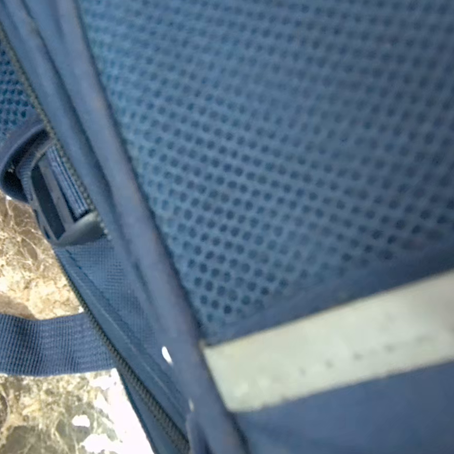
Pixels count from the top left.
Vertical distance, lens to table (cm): 13.6
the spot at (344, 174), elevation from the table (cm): 8.0
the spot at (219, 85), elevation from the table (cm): 8.4
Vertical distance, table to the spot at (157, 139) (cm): 8.3
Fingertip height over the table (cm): 3.8
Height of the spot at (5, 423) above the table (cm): 0.0
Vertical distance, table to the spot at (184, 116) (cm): 8.4
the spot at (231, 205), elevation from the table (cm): 8.1
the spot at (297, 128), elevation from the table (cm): 8.2
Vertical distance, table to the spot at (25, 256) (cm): 0.0
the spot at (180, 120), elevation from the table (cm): 8.4
